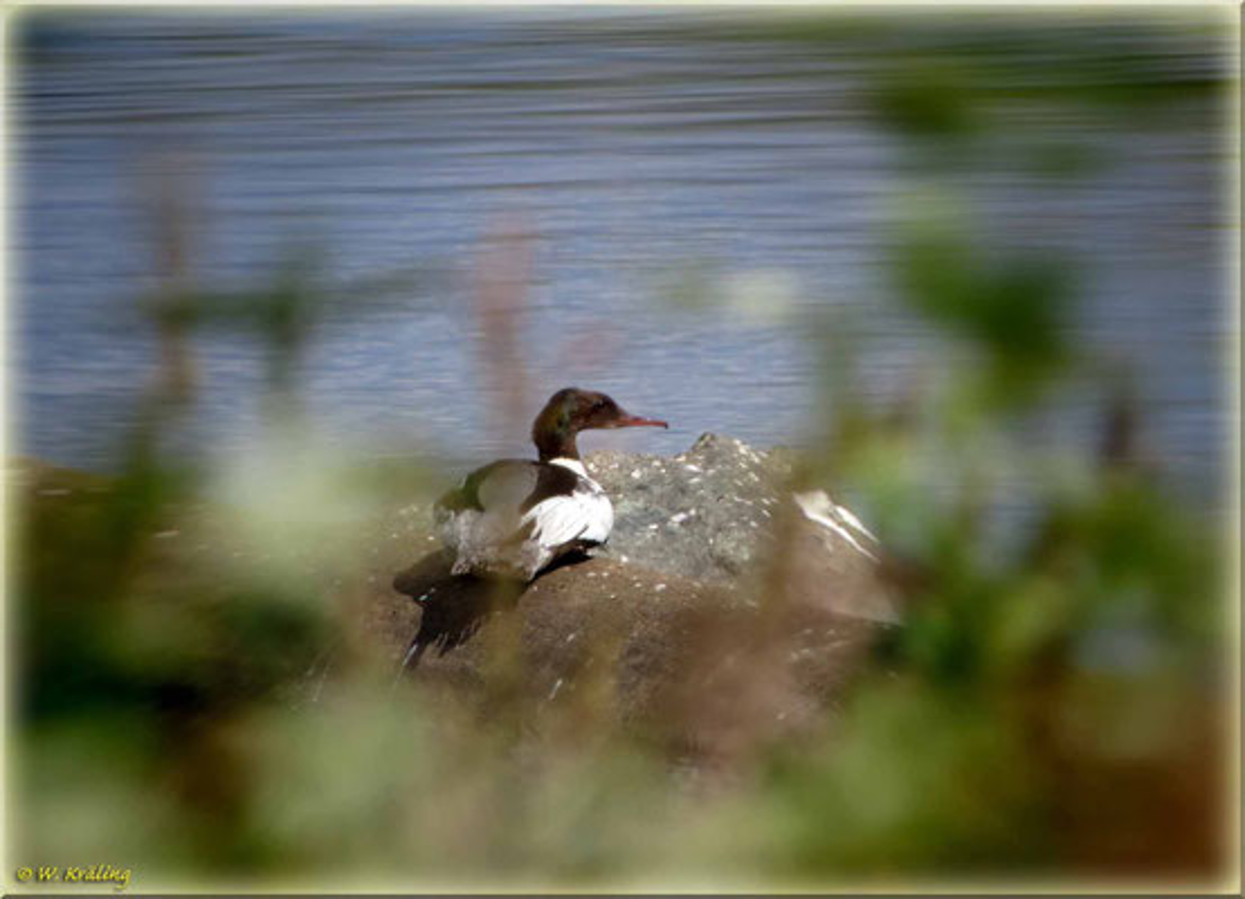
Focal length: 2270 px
The camera sees the gray rock at pixel (740, 524) at a depth of 2.96 meters.
Straight-line distance, point (971, 765) to the gray rock at pixel (740, 524): 1.69 meters.
The camera is separated from point (28, 742) by 1.35 meters.
Measured point to point, point (911, 596) and point (28, 742) are 0.53 meters apart.
Point (911, 596) has a depth from the camera of 1.29 meters.
